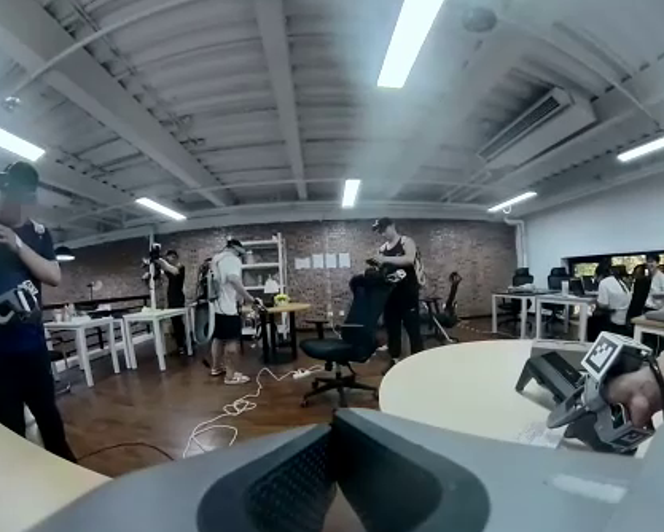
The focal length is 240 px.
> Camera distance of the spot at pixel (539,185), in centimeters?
394.1 cm or so.
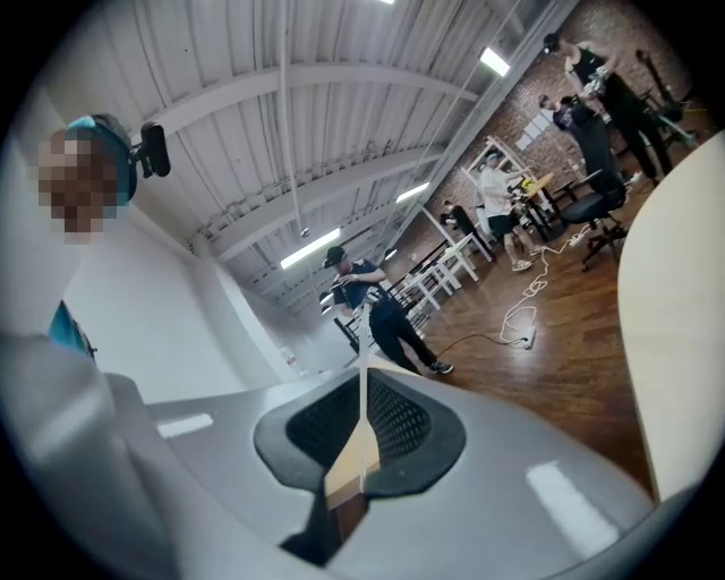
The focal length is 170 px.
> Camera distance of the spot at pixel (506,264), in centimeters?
234.3 cm or so.
